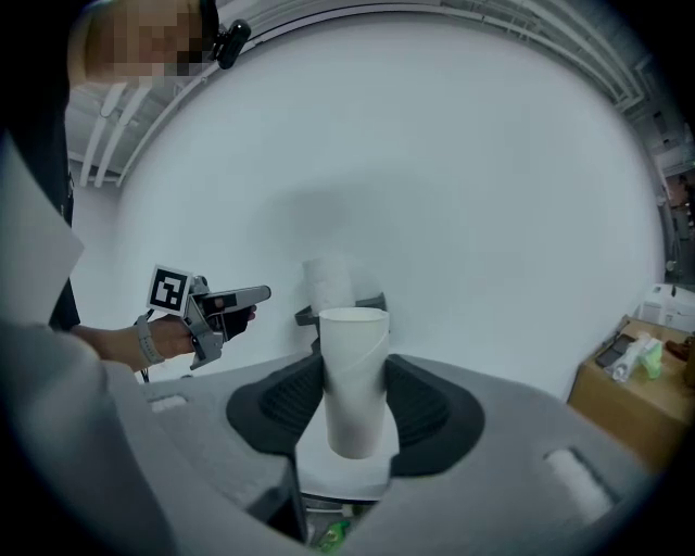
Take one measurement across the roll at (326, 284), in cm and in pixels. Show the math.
Actual span ≈ 8.5 cm
Edge pixels: (306, 289), (351, 280)
Span in pixels = √((351 - 306)² + (289 - 280)²) = 46 px
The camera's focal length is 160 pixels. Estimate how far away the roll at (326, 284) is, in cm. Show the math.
Distance from the camera = focal length × actual span / span in pixels = 160 × 8.5 / 46 = 29.6 cm
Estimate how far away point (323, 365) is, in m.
0.103
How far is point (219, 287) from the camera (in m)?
0.425
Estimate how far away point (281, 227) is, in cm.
37.7
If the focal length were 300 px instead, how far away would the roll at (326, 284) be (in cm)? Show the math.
Distance from the camera = focal length × actual span / span in pixels = 300 × 8.5 / 46 = 55.4 cm
